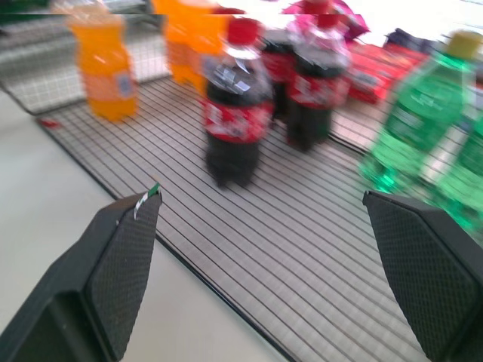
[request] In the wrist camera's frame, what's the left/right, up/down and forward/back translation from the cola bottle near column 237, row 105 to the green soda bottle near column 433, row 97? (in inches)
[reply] 6.6 inches to the right, then 0.2 inches up, then 0.2 inches back
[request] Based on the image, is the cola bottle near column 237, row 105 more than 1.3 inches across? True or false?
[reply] true
